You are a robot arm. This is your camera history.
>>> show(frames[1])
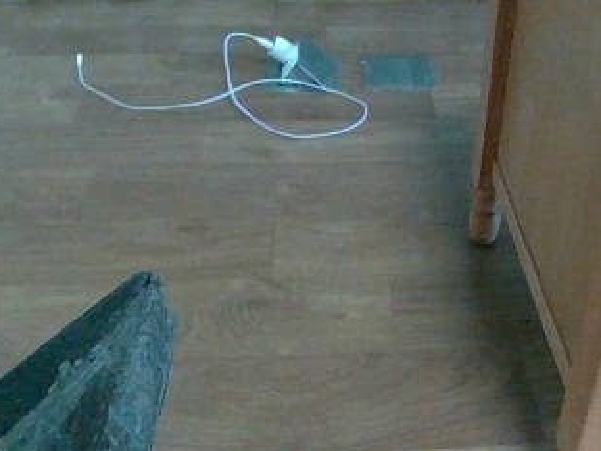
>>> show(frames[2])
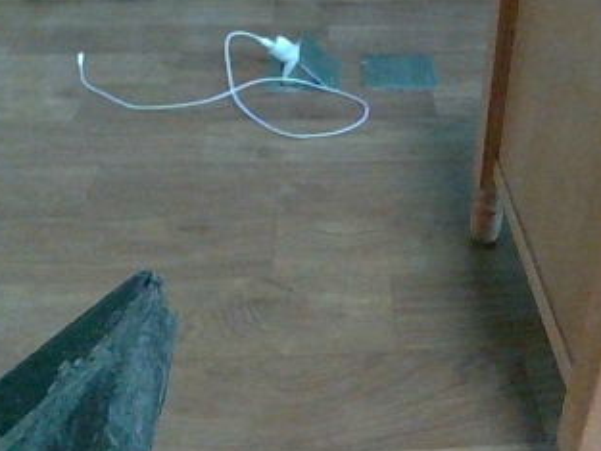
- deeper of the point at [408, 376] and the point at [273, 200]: the point at [273, 200]
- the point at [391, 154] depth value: 105.9cm
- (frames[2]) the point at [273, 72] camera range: 124.7cm
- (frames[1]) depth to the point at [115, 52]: 131.6cm
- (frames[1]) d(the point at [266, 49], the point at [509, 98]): 61.3cm
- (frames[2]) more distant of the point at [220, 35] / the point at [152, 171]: the point at [220, 35]
